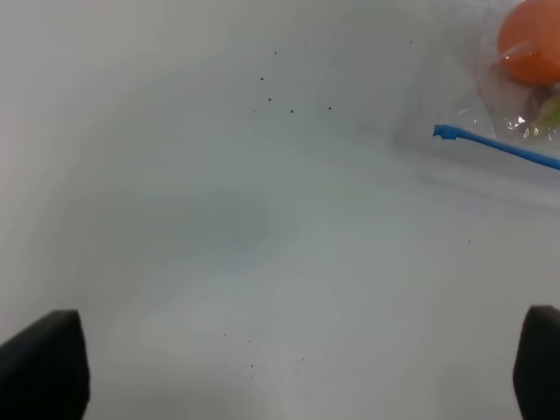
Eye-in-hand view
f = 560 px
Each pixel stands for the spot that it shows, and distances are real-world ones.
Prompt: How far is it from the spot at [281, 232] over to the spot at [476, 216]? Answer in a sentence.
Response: The real-world distance between the spot at [281, 232] and the spot at [476, 216] is approximately 14.1 centimeters.

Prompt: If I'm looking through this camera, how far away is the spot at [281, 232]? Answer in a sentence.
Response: The spot at [281, 232] has a depth from the camera of 40.8 centimeters.

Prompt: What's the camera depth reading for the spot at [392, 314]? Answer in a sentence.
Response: The estimated depth of the spot at [392, 314] from the camera is 38.4 centimeters.

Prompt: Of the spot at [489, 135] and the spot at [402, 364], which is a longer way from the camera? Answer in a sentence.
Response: Comparing how far the spot at [489, 135] and the spot at [402, 364] are from the camera, the farther is the spot at [489, 135].

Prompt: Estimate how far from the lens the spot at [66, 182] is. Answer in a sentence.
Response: The z-distance from the camera to the spot at [66, 182] is 42.7 centimeters.

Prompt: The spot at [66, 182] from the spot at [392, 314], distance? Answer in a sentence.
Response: Measured in 3D, the distance from the spot at [66, 182] to the spot at [392, 314] is 25.8 centimeters.

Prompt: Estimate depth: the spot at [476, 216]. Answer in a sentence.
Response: From where the picture was taken, the spot at [476, 216] is about 40.8 centimeters away.

